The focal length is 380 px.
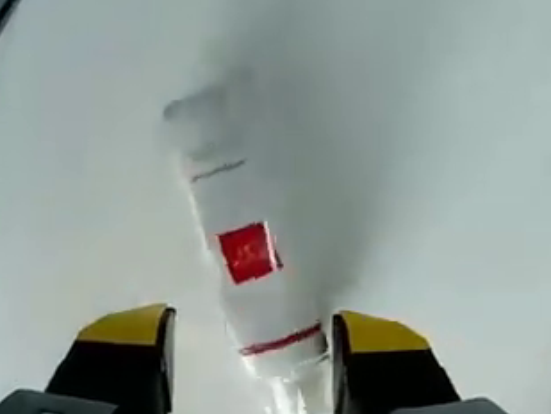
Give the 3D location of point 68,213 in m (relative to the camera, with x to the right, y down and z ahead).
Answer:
(-0.086, 0.005, 0.142)

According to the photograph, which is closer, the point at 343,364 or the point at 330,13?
the point at 343,364

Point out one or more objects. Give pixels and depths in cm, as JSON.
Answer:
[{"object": "white round table", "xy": [512, 50], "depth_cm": 13.7}, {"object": "fallen pump bottle", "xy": [239, 238], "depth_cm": 10.8}]

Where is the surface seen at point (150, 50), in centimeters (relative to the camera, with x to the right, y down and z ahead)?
(-5.3, -6.5, 14.3)

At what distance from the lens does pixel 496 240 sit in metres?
0.136

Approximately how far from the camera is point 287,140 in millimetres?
140

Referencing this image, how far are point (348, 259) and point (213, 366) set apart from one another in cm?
6.7

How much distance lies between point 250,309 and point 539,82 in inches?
6.13

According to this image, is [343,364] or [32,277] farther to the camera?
[32,277]

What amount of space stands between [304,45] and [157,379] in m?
0.128

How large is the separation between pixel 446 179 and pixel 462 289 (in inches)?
1.77

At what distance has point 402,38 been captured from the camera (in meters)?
0.139

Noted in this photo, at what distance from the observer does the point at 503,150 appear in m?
0.137

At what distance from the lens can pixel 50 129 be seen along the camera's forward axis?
14.4 cm

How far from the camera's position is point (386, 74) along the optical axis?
13.9 centimetres

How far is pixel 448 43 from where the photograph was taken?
138 mm

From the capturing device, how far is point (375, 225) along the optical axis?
0.453ft

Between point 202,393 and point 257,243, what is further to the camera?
point 202,393
